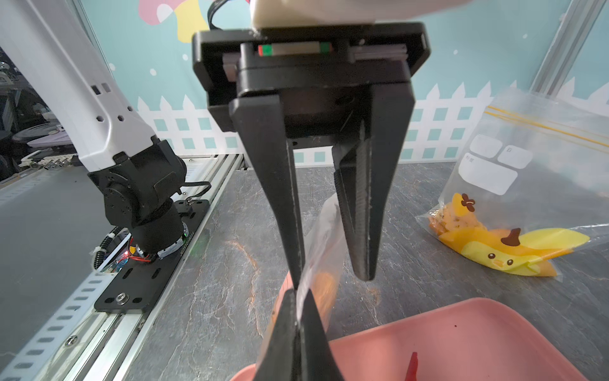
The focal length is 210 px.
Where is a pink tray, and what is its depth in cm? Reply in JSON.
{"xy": [472, 339], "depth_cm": 21.1}
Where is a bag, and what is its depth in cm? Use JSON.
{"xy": [521, 209], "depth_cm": 24.2}
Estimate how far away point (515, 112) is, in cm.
21.5
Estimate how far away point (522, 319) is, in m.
0.21
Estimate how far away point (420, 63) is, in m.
0.10
